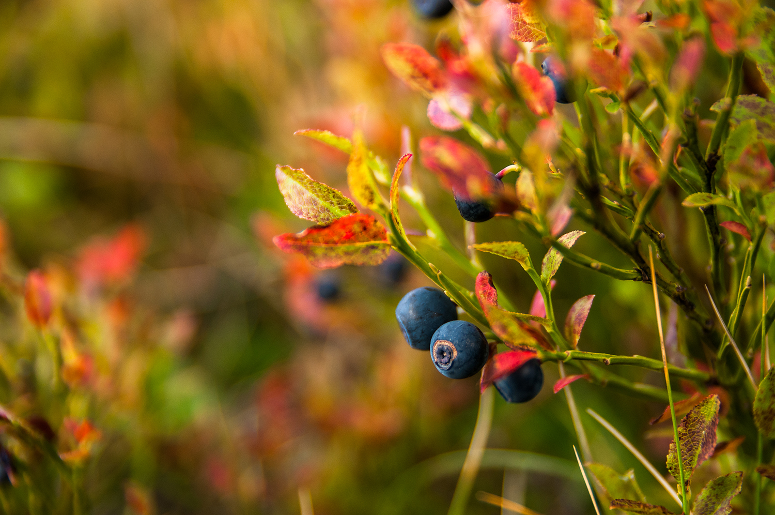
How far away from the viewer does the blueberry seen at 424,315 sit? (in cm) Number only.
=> 8.7
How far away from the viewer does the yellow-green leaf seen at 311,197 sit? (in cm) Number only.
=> 8.0
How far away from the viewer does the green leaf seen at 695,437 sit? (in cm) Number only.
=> 8.0
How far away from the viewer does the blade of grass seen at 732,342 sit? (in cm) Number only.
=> 8.1
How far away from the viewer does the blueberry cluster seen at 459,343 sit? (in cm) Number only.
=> 8.1
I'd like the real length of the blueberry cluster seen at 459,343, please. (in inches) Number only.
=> 0.9
